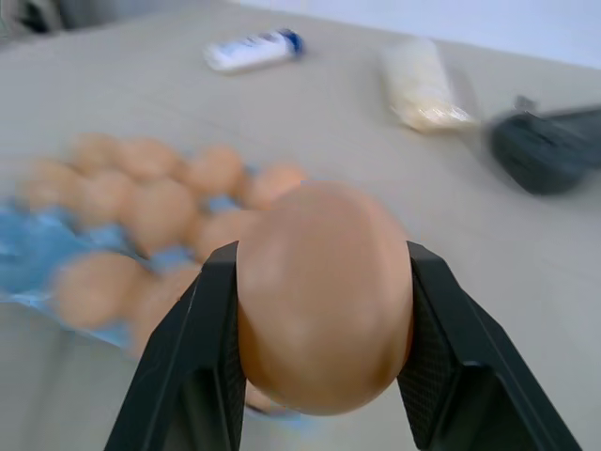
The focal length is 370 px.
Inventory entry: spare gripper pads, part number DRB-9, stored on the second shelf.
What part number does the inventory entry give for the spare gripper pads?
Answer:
The part number given for the spare gripper pads is DRB-9.
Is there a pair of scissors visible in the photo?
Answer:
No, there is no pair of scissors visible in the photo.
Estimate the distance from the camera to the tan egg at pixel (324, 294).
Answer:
65 millimeters.
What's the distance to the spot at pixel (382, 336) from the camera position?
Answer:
65 millimeters.
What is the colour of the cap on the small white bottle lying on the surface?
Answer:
Dark blue
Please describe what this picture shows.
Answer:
A gripper holds a rounded, egg-like object above a pale surface, with a group of similar objects, a small bottle, a pale packet and a dark item behind it.
